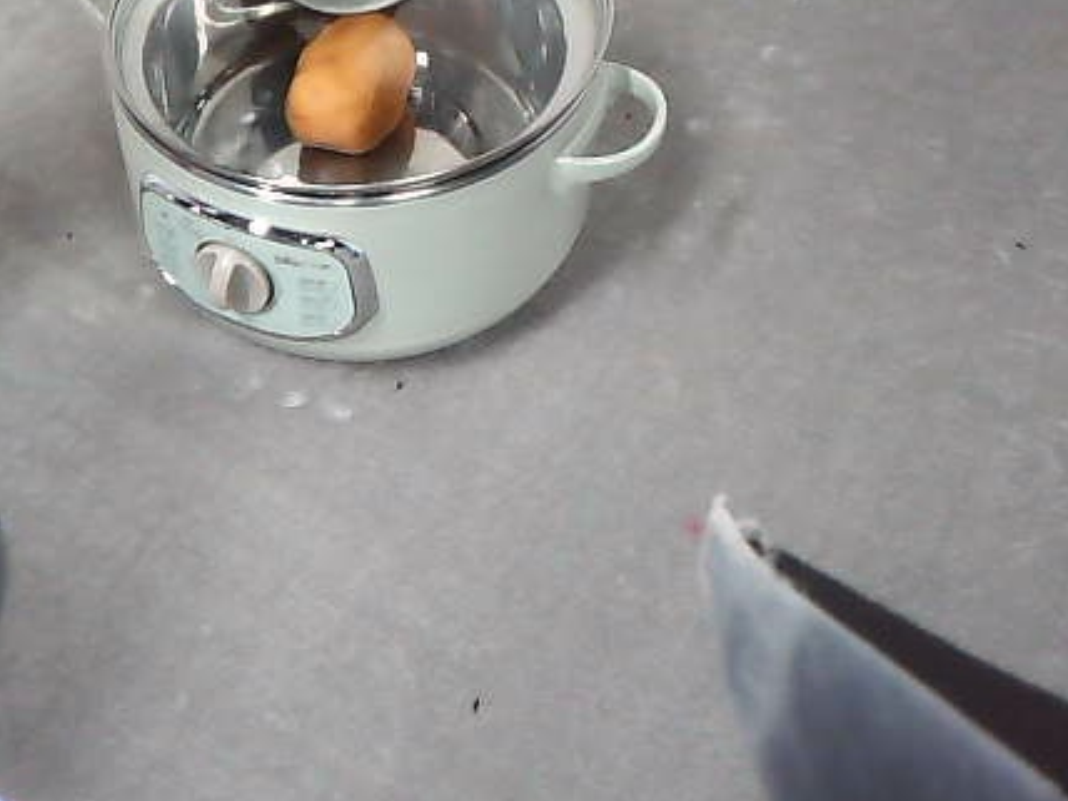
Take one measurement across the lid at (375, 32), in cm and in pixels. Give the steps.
Real size ≈ 24.0 cm
Opposite edges: (111, 32), (607, 32)
Size in the image = 607 - 111 = 496 px
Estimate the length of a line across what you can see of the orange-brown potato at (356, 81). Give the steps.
Real size ≈ 5.9 cm
Opposite edges: (297, 65), (408, 95)
Size in the image = sqrt((408 - 297)^2 + (95 - 65)^2) = 115 px
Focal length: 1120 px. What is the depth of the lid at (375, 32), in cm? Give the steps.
Distance from the camera = focal length * real size / size in the image = 1120 * 24.0 / 496 = 54.2 cm
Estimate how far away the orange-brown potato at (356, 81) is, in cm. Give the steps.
Distance from the camera = focal length * real size / size in the image = 1120 * 5.9 / 115 = 57.5 cm
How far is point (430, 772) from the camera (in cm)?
46.1
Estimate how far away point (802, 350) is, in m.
0.575
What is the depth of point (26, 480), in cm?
54.6
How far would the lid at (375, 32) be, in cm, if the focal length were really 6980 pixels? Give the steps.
Distance from the camera = focal length * real size / size in the image = 6980 * 24.0 / 496 = 337.7 cm
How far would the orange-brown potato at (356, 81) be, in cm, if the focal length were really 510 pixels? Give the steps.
Distance from the camera = focal length * real size / size in the image = 510 * 5.9 / 115 = 26.2 cm
